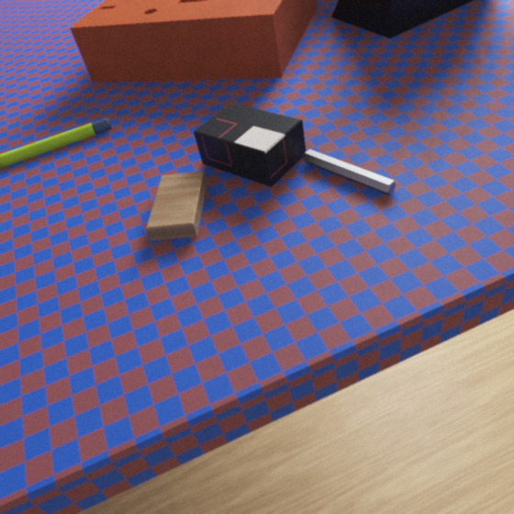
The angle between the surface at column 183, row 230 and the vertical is 0°.
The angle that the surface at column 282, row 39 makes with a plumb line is 0°.
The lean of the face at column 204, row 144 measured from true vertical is 0°.
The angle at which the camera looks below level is 44°.
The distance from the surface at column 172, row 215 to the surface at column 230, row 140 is 6 centimeters.
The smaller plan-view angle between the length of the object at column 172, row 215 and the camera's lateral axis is 88°.
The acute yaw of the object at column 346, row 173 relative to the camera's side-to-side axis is 44°.
